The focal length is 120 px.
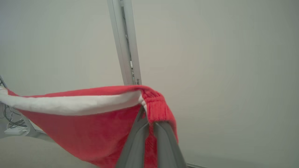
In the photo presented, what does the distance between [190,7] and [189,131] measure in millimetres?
414

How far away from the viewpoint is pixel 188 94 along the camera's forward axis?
1.306 ft

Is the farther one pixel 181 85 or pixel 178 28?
pixel 181 85

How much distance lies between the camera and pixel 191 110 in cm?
41.8

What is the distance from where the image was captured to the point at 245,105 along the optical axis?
1.133 feet

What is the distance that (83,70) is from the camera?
1.694ft

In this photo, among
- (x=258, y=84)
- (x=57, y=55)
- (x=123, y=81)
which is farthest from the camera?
(x=57, y=55)

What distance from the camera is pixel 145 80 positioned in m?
0.438

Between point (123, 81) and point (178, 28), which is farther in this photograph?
point (123, 81)

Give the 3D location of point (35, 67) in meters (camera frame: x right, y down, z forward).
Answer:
(-0.634, -0.146, 0.627)

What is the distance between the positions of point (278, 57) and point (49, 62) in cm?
89.5

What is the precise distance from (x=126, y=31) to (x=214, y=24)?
26.1 centimetres

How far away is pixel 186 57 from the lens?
35.4cm

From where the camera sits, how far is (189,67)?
1.190 ft

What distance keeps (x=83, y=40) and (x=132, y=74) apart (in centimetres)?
23.9

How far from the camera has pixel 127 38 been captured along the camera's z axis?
39.1 centimetres

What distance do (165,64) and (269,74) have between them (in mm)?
286

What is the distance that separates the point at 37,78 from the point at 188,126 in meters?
0.865

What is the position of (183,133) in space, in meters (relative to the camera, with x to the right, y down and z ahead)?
(0.142, 0.166, 0.475)

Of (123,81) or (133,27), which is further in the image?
(123,81)

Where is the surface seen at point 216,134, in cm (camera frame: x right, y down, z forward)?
(24.7, 15.1, 41.9)

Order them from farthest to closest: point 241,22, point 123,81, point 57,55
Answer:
point 57,55 → point 123,81 → point 241,22

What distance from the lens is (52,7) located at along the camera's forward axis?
0.440m
